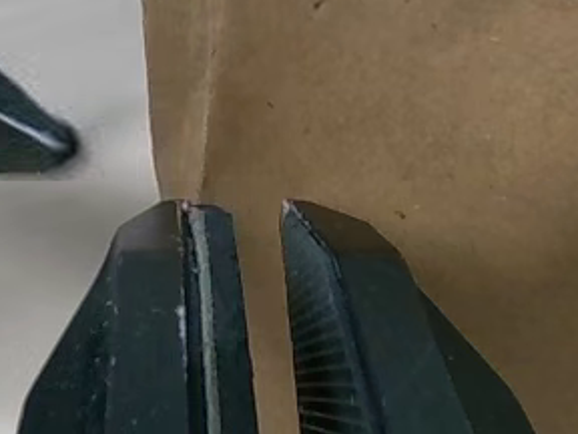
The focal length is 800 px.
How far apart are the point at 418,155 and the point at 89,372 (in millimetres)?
44

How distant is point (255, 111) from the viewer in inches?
3.71

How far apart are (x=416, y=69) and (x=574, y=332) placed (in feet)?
0.114

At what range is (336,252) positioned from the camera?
0.079m

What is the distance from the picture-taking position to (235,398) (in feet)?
0.212

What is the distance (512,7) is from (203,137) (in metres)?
0.039

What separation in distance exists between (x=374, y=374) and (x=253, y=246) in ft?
0.122

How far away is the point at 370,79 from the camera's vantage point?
88 millimetres

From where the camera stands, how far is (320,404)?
0.255 feet

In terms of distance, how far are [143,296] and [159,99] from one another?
0.131 feet

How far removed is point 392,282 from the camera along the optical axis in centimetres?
7.5

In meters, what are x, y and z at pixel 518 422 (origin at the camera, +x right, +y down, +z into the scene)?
(0.018, 0.016, 0.069)

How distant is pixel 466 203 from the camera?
0.090m

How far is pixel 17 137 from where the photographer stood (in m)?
0.094

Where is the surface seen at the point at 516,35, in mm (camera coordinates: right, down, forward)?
(22, -18, 80)

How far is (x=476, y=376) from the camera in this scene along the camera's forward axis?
2.76 inches

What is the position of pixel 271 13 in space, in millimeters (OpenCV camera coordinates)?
(-2, -23, 87)
